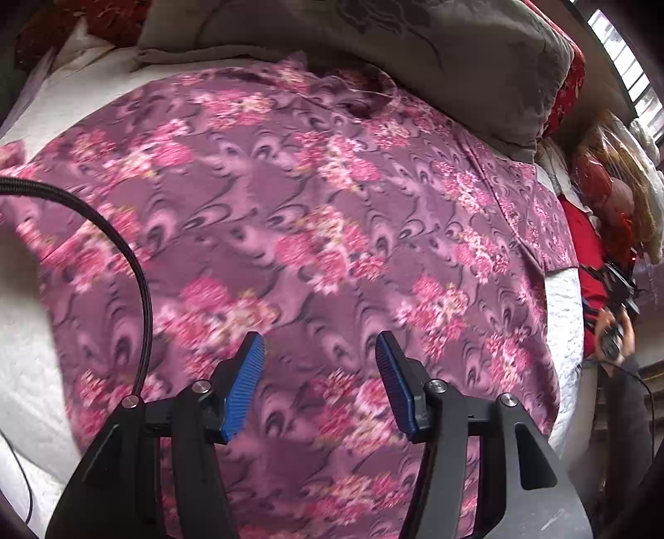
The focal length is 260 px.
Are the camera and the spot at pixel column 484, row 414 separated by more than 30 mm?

yes

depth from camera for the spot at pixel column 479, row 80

I'd say 18 cm.

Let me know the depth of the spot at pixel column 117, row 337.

Looks like 9 cm.

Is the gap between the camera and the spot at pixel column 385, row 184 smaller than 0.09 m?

no

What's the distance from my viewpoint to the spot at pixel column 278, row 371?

Somewhere near 11 cm.

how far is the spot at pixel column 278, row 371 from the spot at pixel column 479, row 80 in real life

About 32 cm apart.

